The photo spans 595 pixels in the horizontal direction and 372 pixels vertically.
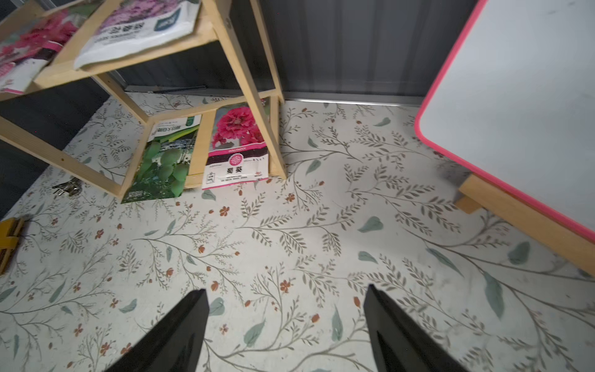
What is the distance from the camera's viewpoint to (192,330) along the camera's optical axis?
7.7 cm

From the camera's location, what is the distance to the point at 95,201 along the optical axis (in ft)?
1.35

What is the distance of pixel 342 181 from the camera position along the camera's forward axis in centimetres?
31.0

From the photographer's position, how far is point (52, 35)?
0.23 m

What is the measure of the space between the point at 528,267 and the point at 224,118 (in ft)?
1.51

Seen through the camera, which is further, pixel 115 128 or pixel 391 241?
pixel 115 128

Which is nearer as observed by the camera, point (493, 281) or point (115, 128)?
point (493, 281)

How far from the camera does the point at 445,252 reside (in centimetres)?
24.1

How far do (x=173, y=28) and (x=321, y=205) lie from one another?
9.49 inches

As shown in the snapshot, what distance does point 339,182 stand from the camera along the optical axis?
0.31 meters

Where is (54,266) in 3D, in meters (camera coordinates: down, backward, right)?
(0.135, -0.355, -0.399)

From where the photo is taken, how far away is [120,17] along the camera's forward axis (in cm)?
20.4

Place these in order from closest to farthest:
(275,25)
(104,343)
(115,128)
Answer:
1. (104,343)
2. (275,25)
3. (115,128)

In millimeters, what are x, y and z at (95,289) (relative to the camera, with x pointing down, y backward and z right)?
(152, -318, -293)

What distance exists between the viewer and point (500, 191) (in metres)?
0.20

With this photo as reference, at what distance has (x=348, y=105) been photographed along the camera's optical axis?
1.263 feet

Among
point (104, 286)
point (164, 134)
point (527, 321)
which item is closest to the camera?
point (527, 321)

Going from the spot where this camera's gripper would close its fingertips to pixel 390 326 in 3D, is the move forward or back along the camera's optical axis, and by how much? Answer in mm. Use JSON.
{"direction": "back", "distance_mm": 17}

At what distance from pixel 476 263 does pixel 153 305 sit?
405 mm

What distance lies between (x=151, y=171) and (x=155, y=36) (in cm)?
26.6

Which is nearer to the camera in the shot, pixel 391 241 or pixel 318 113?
pixel 391 241

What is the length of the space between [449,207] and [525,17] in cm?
18.0

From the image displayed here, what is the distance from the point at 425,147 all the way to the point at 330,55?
8.79 inches

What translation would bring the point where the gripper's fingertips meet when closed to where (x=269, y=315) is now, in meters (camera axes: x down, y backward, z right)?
(0.098, -0.154, -0.024)

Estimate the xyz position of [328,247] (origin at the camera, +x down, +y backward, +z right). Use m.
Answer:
(0.079, -0.270, 0.051)

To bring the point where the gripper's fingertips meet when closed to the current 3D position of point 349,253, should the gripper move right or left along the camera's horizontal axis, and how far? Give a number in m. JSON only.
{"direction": "right", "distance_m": 0.076}

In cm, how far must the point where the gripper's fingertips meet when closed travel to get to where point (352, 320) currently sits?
17.8
